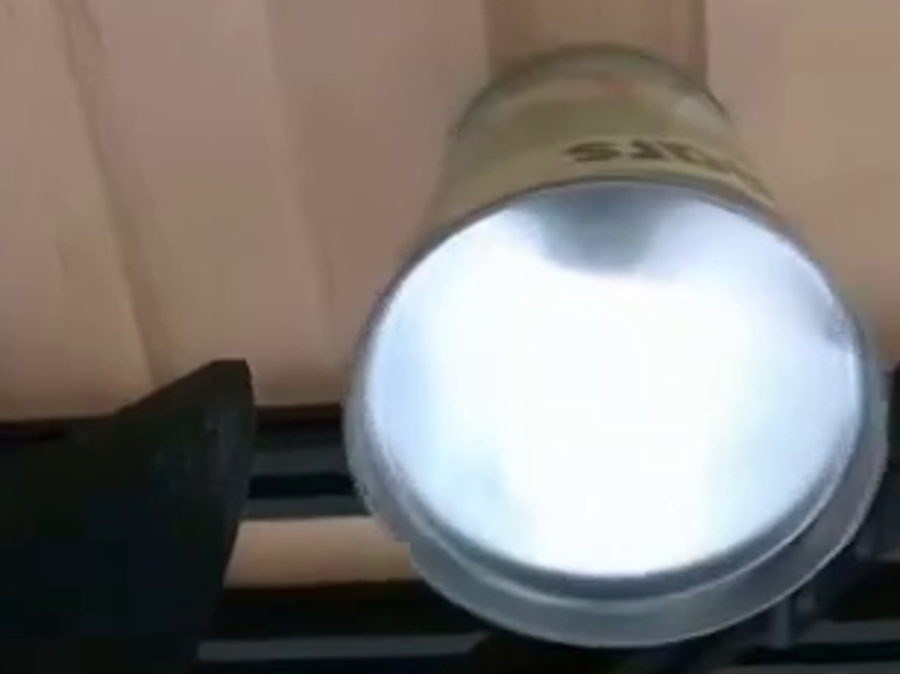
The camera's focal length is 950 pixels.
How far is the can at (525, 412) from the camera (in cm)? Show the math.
True span ≈ 6.8 cm
Edge pixels: (371, 512), (795, 239)
Apparent span = sqrt((795 - 371)^2 + (512 - 239)^2) = 504 px
Distance from the camera = focal length * true span / apparent span = 950 * 6.8 / 504 = 12.8 cm
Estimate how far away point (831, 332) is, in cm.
11.7
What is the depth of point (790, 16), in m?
0.20
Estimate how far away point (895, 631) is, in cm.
22.9
